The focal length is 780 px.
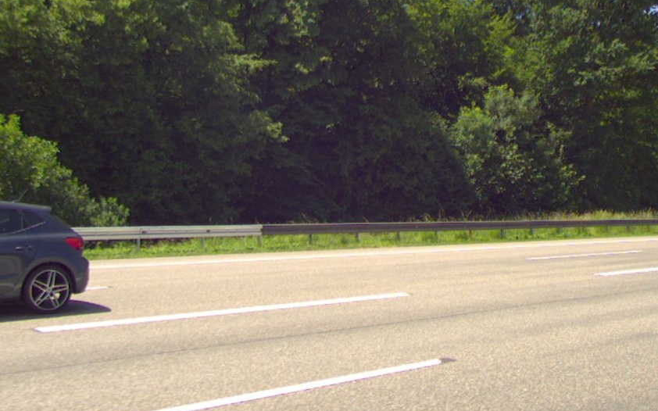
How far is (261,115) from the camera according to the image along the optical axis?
3466 cm

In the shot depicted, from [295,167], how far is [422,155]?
963 centimetres

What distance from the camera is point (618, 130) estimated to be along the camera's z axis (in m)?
54.7

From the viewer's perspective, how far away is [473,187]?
47.0 meters

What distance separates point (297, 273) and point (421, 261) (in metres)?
4.39

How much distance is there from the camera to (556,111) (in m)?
56.2

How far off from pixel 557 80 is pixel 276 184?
25.0 m

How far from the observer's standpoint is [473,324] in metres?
9.33

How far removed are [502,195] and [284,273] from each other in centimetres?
3537

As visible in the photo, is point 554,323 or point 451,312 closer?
point 554,323

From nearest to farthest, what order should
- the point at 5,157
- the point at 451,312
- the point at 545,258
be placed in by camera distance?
the point at 451,312 < the point at 545,258 < the point at 5,157

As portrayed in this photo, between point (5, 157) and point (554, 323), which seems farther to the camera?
point (5, 157)

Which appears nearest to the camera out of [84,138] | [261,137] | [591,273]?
[591,273]

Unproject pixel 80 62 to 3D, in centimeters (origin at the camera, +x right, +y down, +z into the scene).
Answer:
(-948, -529, 2964)

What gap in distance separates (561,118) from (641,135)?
9.18 metres

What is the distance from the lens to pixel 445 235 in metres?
29.0

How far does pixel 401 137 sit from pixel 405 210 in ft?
13.1

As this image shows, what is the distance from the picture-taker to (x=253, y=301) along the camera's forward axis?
11288 millimetres

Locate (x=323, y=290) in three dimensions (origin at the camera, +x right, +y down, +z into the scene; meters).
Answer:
(-0.10, 1.34, 12.83)

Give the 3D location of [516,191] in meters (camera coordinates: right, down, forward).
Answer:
(11.89, -0.90, 48.97)

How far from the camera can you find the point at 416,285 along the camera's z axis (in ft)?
44.6

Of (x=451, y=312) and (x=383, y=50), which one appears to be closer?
(x=451, y=312)

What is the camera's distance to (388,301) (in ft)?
37.2
